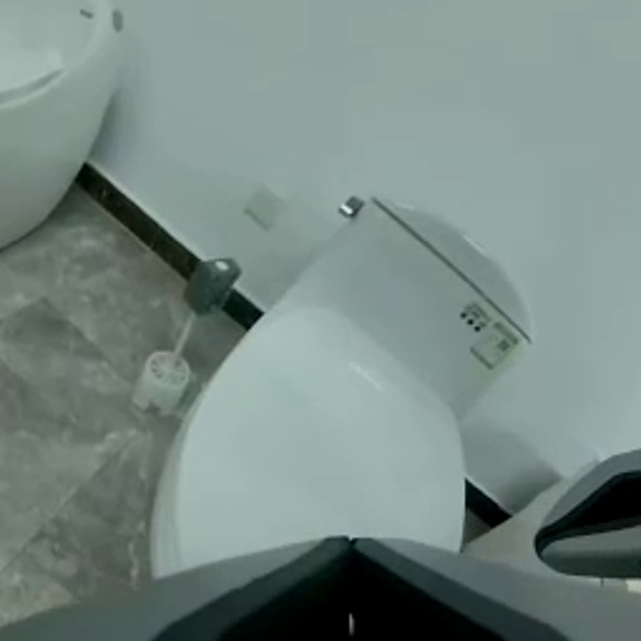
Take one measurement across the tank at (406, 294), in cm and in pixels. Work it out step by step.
Real size ≈ 38.6 cm
Edge pixels: (322, 249), (521, 356)
Size in pixels = √((521 − 322)² + (356 − 249)²) = 226 px
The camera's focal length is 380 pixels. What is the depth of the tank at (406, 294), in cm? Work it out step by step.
Distance = focal length × real size / size in pixels = 380 × 38.6 / 226 = 64.9 cm
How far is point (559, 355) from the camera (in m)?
0.926
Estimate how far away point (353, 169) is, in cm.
85.6
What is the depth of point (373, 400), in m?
0.501
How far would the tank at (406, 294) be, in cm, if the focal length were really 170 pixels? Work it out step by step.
Distance = focal length × real size / size in pixels = 170 × 38.6 / 226 = 29.0 cm
